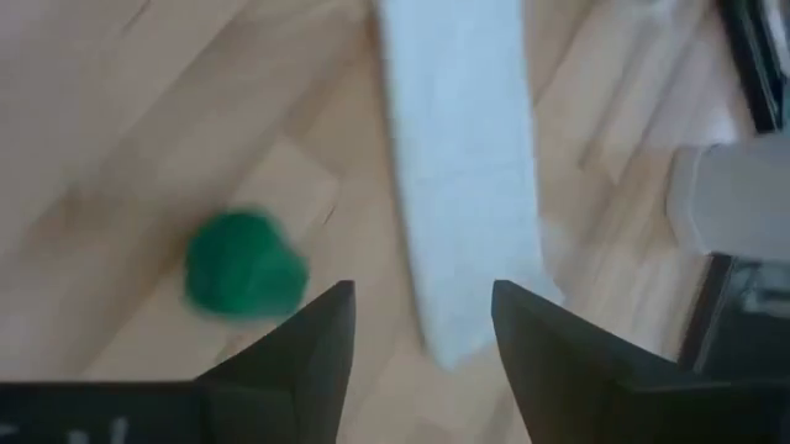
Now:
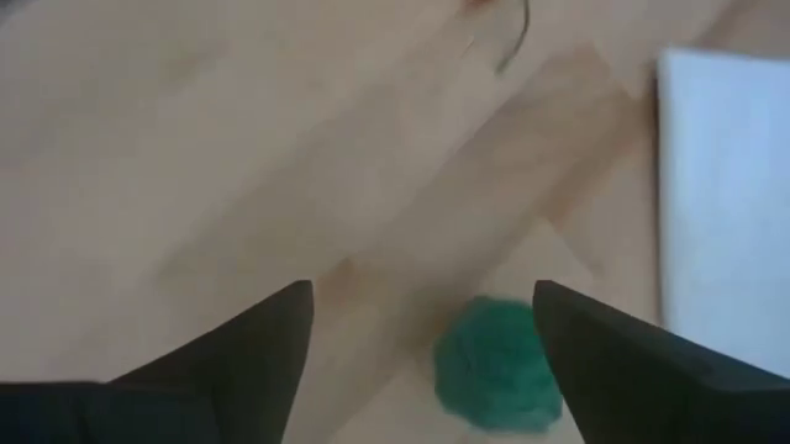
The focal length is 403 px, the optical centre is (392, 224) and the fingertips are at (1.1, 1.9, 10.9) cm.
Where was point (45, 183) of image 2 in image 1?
out of view
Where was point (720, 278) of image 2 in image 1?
[441, 171]
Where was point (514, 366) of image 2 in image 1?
[250, 257]
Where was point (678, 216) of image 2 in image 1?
[403, 116]
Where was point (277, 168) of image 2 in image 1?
out of view
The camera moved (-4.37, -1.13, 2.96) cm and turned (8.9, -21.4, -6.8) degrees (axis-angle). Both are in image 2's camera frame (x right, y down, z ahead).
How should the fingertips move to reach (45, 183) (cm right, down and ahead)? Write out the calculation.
Match in image 1: out of view, so can't triangulate
Depth ≈ 14.6 cm
Right of the camera = (x - centre x) * depth / focal length = (45 - 392) * 14.6 / 403 = -12.6 cm
Down from the camera = (y - centre y) * depth / focal length = (183 - 224) * 14.6 / 403 = -1.5 cm
Offset = (right, down, depth) - fingertips = (-12.6, -1.5, 14.6) - (1.1, 1.9, 10.9) = (-13.7, -3.4, 3.7) cm
Between the fingers? no
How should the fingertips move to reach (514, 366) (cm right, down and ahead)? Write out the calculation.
Match in image 1: (250, 257)
Lens distortion: small
With the camera's turn undone = (250, 257) rotated by (-8.9, 21.4, 6.8) degrees = (398, 310)
Disparity in x = 398 - 514 = -116 px
Pixels from centre = 398 - 392 = 6 px
Depth = (focal length * move right - pixels from centre * move ahead) / disparity = (403 * (-4.37) - 6 * 2.96) / (-116) = (-1761.11 - 17.76) / (-116) = -1778.87 / (-116) = 15.3 cm
Right of the camera = (x - centre x) * depth / focal length = (514 - 392) * 15.3 / 403 = 4.6 cm
Down from the camera = (y - centre y) * depth / focal length = (366 - 224) * 15.3 / 403 = 5.4 cm
Offset = (right, down, depth) - fingertips = (4.6, 5.4, 15.3) - (1.1, 1.9, 10.9) = (3.5, 3.5, 4.4) cm
Between the fingers? no
